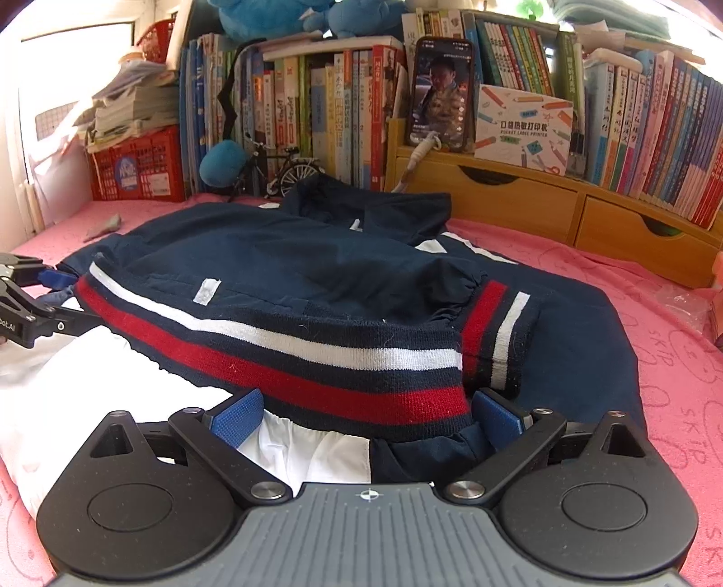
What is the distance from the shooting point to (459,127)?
0.37 m

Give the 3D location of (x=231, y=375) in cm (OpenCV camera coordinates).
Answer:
(-6.7, 3.1, 15.2)

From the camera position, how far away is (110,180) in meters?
0.53

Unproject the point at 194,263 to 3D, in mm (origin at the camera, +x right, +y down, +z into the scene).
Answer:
(-139, -38, 241)

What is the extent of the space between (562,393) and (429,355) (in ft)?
0.28

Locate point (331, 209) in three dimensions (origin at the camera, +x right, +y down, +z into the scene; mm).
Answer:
(-43, -116, 374)

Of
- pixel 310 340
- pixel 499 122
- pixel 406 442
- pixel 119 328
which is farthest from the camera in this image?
pixel 499 122

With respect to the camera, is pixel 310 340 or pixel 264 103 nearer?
pixel 310 340

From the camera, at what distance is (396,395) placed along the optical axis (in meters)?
0.12

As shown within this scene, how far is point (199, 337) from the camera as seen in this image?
16.7 centimetres

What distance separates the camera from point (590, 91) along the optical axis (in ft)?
0.93

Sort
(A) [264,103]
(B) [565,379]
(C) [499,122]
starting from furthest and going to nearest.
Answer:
1. (A) [264,103]
2. (C) [499,122]
3. (B) [565,379]

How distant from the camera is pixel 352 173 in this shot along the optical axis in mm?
452

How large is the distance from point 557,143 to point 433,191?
16.3cm

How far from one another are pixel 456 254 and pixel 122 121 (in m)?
0.57

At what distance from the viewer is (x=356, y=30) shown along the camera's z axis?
0.34m

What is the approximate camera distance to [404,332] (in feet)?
0.43

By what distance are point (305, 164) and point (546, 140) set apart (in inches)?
12.70

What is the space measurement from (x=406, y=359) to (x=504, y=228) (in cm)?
30.9

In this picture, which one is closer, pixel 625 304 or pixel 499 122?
pixel 625 304

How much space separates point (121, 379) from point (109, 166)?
650 mm

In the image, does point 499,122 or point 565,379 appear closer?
point 565,379

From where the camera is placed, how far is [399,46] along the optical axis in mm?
335
